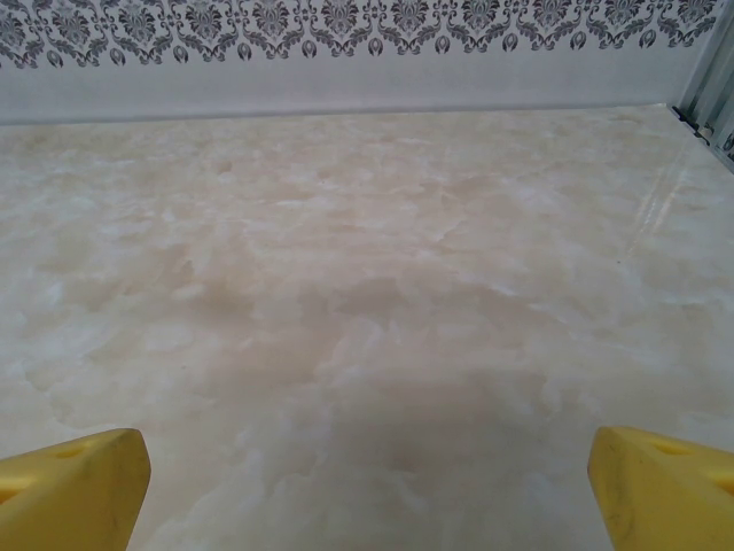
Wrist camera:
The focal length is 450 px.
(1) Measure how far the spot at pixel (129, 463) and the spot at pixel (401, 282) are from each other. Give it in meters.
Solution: 0.183 m
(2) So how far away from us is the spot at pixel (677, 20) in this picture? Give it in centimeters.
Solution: 38.4 cm
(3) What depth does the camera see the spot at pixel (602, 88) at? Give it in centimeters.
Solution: 42.5 cm
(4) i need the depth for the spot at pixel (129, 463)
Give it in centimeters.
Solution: 8.8 cm
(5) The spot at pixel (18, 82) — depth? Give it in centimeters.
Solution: 43.1 cm
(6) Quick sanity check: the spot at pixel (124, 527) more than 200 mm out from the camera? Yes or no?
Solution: no
